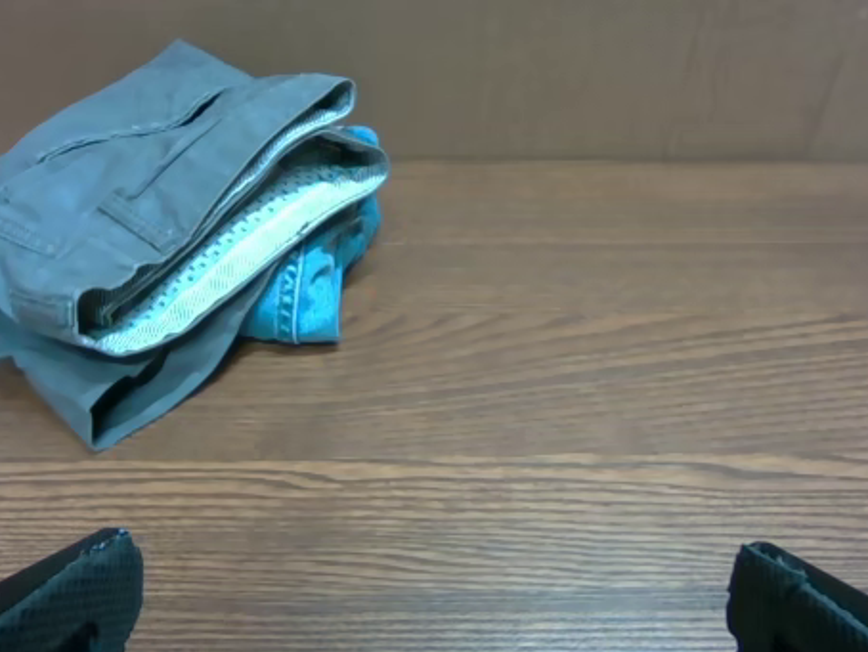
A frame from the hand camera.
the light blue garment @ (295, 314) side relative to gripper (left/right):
left
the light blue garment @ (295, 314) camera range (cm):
36
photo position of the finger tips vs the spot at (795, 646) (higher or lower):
higher
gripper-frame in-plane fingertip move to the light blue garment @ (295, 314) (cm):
left by 8; down by 7
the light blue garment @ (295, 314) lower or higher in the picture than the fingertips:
higher
